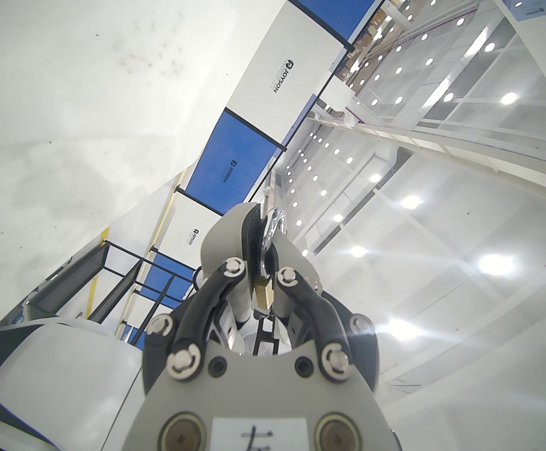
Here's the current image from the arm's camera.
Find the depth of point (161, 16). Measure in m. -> About 0.154 meters.
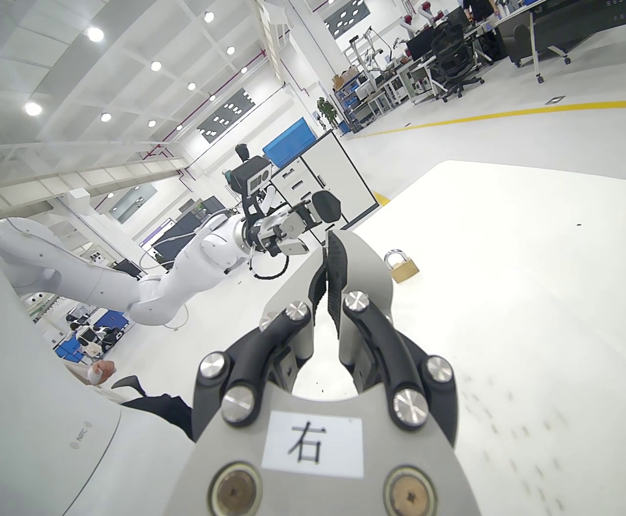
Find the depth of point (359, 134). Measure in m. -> About 5.992 meters.
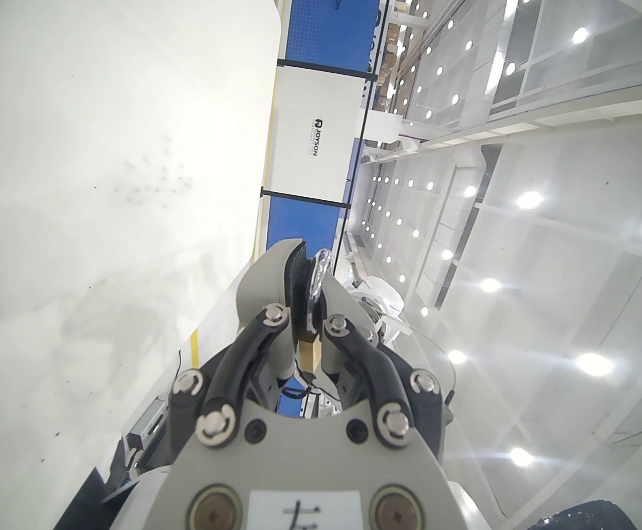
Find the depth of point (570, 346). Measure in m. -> About 5.614 meters.
